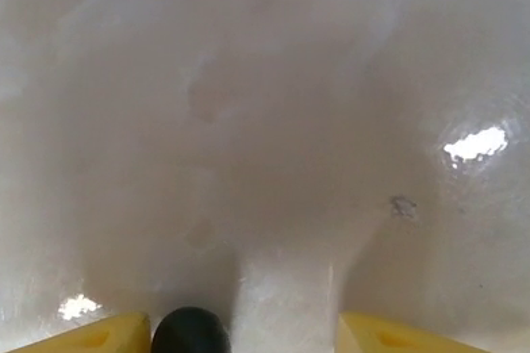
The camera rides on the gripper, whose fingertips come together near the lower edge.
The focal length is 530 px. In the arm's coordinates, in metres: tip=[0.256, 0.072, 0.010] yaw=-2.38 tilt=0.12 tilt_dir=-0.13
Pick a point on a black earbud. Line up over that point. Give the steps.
Black earbud: at (191, 352)
Going straight down, the gripper lands at: (244, 337)
Error right in the image ≈ -0.009 m
Error up in the image ≈ 0.001 m
Image right, in the arm's axes = (cos(yaw), sin(yaw)) = (cos(-2.38), sin(-2.38)) = (-0.724, -0.690)
Image up, in the arm's axes = (-sin(yaw), cos(yaw)) = (0.690, -0.724)
Move = error right × image right + error up × image up = -0.009 × (-0.724, -0.690) + 0.001 × (0.690, -0.724) = (0.007, 0.005) m
New position = tip + move = (0.256, 0.072) + (0.007, 0.005) = (0.263, 0.077) m
Length of the move = √(0.007² + 0.005²) = 0.009 m
Lined up before moving (within 0.02 m)? 0.009 < 0.02, so yes
